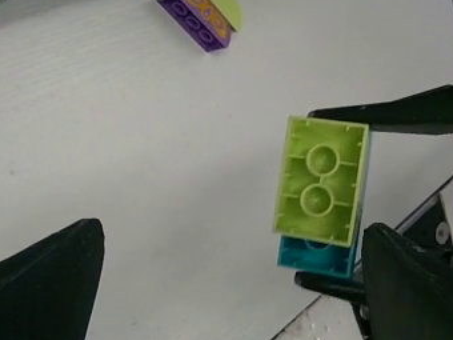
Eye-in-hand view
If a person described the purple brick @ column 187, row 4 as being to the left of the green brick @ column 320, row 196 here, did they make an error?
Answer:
no
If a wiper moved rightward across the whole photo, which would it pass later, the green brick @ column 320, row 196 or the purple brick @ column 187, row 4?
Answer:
the green brick
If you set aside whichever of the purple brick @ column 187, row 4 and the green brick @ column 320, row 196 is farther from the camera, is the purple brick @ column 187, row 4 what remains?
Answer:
no
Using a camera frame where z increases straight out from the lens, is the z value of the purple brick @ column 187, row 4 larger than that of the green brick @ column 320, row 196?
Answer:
yes
